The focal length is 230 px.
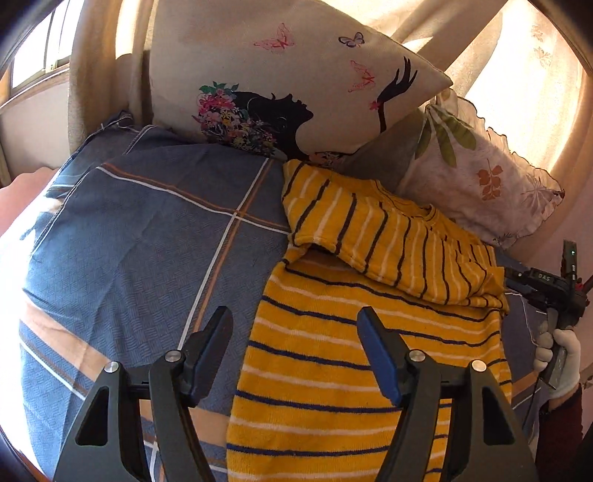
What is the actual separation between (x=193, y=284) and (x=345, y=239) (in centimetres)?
15.2

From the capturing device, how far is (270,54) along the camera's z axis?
17.3 centimetres

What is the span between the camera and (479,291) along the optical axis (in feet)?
0.858

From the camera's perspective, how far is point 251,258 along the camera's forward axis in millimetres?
222

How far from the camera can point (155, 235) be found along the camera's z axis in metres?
0.203

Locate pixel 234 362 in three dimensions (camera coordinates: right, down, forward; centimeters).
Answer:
(-4.7, 8.8, 15.7)

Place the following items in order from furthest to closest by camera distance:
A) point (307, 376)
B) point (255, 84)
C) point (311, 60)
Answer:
point (255, 84)
point (311, 60)
point (307, 376)

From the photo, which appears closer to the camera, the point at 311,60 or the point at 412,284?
the point at 311,60

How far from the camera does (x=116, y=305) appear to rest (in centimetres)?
14.8

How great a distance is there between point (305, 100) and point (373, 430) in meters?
0.336

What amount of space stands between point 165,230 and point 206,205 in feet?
0.186

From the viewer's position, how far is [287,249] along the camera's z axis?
0.794ft

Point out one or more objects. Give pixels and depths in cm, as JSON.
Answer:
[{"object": "leaf pillow", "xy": [482, 178], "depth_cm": 29.7}, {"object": "butterfly pillow", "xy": [297, 74], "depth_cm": 19.4}, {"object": "yellow sweater", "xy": [327, 343], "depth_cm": 17.6}, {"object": "blue checked bedspread", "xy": [148, 237], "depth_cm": 19.9}]

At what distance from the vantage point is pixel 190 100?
22.9 cm

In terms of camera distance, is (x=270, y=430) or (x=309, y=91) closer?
(x=270, y=430)

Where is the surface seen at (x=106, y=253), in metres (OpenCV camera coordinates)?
(-0.189, 0.004, 0.172)

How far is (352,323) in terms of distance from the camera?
193 millimetres

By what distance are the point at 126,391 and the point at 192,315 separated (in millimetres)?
122
